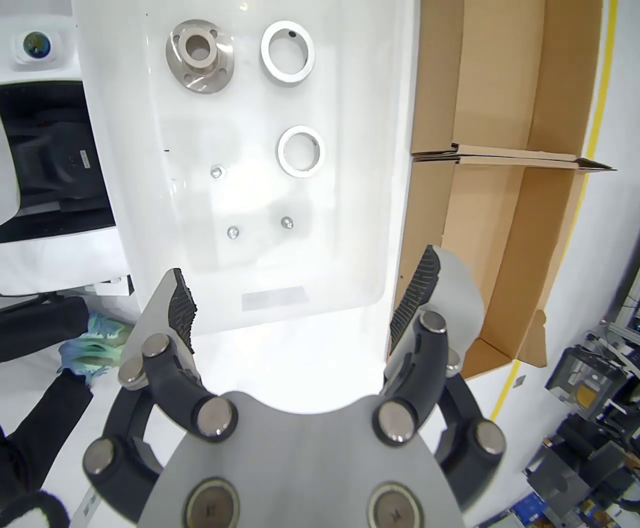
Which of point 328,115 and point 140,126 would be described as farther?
point 328,115

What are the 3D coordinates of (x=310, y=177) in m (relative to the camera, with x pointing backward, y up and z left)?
(-0.263, 0.088, -0.003)

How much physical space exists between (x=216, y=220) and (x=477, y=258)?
15.20 inches

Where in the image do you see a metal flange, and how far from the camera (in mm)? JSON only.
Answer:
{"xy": [199, 54], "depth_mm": 189}

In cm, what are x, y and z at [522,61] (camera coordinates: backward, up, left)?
(-27.4, 25.6, -28.3)

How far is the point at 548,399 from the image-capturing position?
235.2cm

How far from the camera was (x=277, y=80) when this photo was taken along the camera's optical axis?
21.3cm

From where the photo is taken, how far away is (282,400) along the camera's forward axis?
0.368 metres

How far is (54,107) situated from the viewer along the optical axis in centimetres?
45.2

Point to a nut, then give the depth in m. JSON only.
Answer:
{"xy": [215, 172], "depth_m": 0.238}

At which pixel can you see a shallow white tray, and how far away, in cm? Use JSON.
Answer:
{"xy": [350, 225], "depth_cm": 29.4}

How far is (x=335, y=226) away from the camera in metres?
0.290

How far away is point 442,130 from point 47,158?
2.385 ft

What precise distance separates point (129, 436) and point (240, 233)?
21.5 cm

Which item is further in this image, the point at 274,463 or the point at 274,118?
the point at 274,118

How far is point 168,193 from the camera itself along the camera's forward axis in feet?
0.769

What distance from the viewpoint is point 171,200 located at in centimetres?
23.7

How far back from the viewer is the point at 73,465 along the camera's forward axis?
1183 mm

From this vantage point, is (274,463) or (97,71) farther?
(97,71)

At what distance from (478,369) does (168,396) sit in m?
0.462
